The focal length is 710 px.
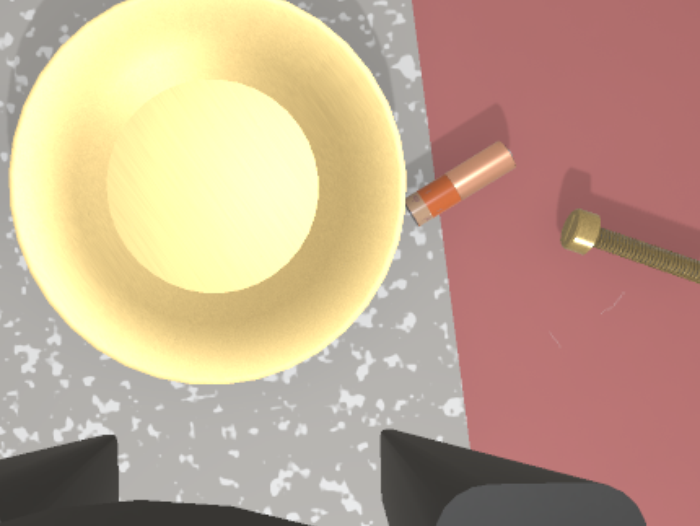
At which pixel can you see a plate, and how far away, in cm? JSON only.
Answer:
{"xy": [207, 184], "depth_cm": 32.2}

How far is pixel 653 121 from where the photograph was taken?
12.98 inches

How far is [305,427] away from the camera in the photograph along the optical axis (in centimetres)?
34.5

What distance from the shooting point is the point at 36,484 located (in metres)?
0.103

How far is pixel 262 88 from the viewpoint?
31.6cm

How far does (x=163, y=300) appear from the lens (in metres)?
0.327

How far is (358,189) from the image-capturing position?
31.6 centimetres

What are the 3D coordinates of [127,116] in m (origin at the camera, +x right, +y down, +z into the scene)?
(-0.102, -0.067, 0.316)

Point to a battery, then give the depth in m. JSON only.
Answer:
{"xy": [459, 183], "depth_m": 0.315}

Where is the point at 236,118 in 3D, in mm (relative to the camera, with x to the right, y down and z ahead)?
(-52, -66, 318)

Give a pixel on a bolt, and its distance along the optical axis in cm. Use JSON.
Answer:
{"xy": [629, 248], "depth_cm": 32.4}

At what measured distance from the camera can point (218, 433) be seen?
0.345 m

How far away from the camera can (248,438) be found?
0.346 m
